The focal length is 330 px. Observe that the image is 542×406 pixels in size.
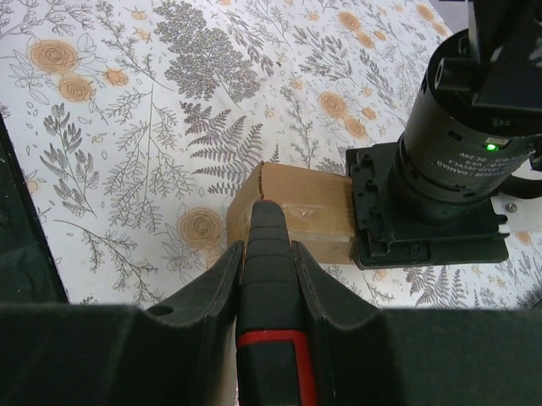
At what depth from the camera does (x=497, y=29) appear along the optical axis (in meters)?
0.09

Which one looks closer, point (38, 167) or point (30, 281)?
point (30, 281)

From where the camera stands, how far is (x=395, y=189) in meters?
0.21

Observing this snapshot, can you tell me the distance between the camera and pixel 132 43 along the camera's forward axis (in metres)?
0.35

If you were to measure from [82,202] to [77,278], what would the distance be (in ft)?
0.20

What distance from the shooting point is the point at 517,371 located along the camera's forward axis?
3.0cm

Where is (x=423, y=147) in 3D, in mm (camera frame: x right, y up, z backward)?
(71, 28, -156)

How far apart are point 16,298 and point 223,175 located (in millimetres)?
189

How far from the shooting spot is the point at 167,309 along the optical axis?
0.07 meters

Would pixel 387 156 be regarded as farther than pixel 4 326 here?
Yes

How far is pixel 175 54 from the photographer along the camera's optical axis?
362 millimetres

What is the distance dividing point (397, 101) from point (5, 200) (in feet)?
1.53

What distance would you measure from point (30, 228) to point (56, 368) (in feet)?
0.91

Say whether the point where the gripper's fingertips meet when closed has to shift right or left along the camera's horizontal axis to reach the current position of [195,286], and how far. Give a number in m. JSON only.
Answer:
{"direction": "left", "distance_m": 0.020}

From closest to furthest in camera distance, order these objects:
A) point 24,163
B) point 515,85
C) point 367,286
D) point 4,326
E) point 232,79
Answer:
point 4,326 < point 515,85 < point 24,163 < point 367,286 < point 232,79

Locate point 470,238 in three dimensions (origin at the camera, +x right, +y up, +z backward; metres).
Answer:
(0.130, -0.021, -0.215)

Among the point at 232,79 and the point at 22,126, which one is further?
the point at 232,79

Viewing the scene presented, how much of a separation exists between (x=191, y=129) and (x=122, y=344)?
318 mm

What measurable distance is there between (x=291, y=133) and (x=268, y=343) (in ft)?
1.05

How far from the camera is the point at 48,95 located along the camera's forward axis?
0.964ft

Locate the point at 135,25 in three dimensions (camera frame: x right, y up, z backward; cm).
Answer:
(-14.8, 19.7, -35.8)

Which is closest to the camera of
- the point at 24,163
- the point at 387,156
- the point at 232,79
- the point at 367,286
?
the point at 387,156

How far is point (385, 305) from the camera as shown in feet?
1.10

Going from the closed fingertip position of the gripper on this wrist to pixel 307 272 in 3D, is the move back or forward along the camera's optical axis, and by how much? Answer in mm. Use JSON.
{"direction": "back", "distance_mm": 46}

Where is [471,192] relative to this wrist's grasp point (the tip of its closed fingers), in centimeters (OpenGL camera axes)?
(10.2, 2.6, -1.7)

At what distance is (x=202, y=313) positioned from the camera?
72 millimetres

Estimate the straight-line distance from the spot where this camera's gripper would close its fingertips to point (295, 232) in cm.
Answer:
7.5
